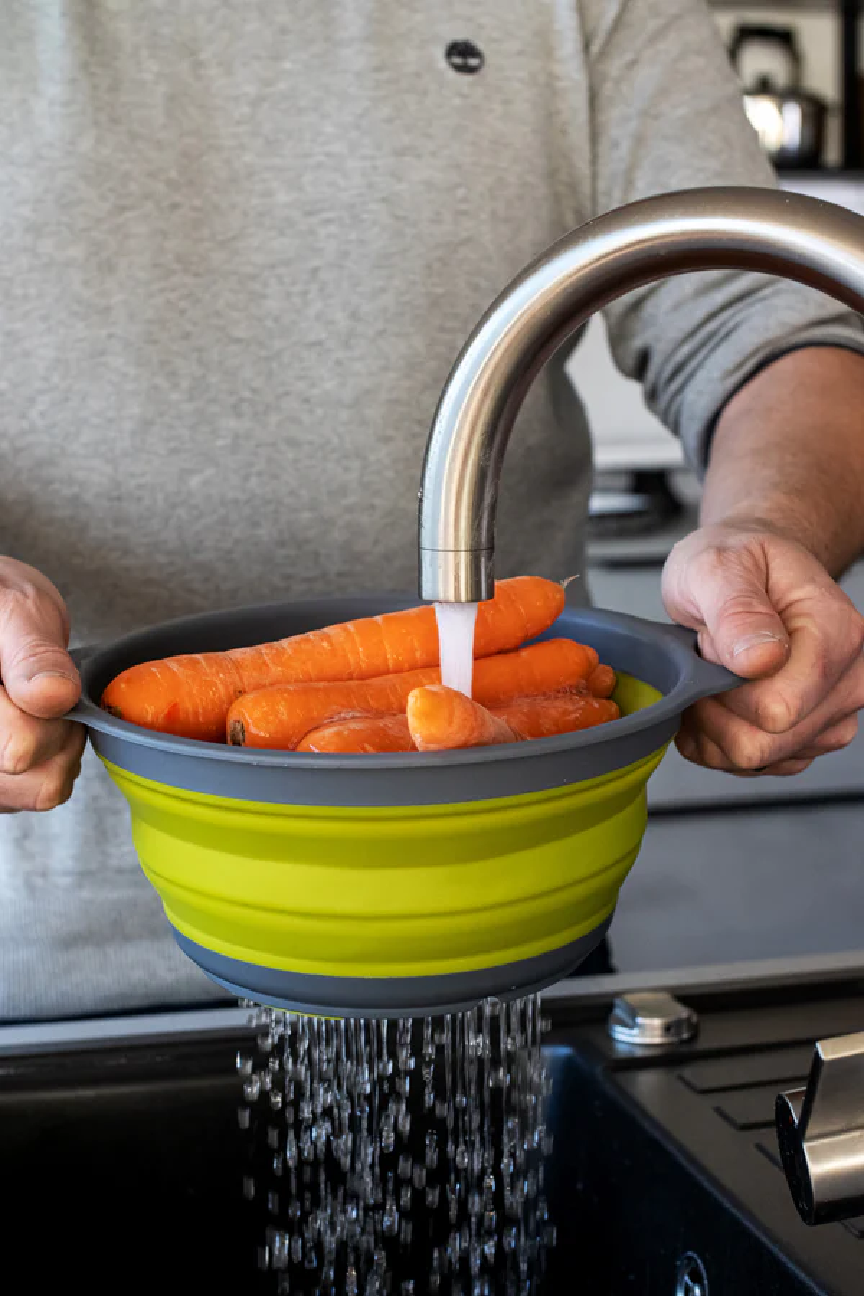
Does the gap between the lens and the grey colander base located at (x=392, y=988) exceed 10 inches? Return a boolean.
True
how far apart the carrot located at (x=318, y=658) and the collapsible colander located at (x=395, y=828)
About 18.6 centimeters.
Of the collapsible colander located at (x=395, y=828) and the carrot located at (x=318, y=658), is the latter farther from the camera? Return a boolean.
True
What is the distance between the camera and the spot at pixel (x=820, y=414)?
About 109.1 centimeters.
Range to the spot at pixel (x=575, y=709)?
About 85.7 centimeters.
